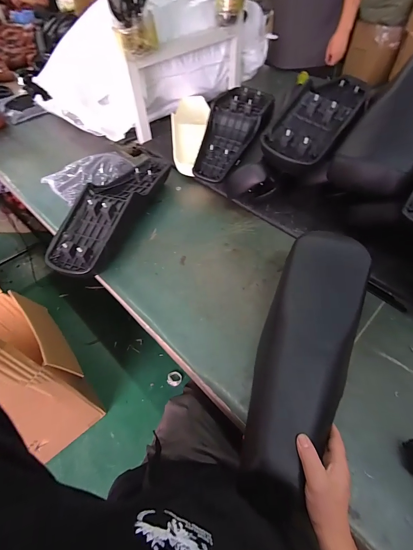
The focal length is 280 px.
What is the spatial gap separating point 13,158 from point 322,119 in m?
1.23

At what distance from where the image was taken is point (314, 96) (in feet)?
2.49

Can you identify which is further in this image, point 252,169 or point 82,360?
point 82,360

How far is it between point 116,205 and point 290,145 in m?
0.50

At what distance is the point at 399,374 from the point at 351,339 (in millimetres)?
134

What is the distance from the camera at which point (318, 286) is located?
0.55 metres

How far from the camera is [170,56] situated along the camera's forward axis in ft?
3.69

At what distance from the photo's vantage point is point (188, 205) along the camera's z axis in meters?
0.96

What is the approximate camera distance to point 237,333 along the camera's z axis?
0.64 m

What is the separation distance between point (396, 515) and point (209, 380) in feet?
1.16

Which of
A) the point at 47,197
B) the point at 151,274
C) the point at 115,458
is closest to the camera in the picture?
the point at 151,274

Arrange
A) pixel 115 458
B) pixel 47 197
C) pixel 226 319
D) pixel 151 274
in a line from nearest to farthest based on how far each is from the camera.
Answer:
pixel 226 319 → pixel 151 274 → pixel 47 197 → pixel 115 458

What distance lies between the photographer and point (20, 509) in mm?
209

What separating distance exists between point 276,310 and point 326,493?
11.91 inches

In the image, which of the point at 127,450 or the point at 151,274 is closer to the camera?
the point at 151,274

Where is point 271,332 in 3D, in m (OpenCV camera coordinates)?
(0.130, 0.117, 0.570)

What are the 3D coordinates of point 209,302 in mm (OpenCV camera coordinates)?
(8, 69, 702)

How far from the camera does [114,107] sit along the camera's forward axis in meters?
1.10

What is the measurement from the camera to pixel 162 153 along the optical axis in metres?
1.13

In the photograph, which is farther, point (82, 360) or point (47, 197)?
point (82, 360)

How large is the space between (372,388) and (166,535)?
1.590 feet

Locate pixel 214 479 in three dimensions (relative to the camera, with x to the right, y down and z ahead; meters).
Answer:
(0.013, 0.332, 0.459)

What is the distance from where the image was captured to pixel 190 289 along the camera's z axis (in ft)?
2.41
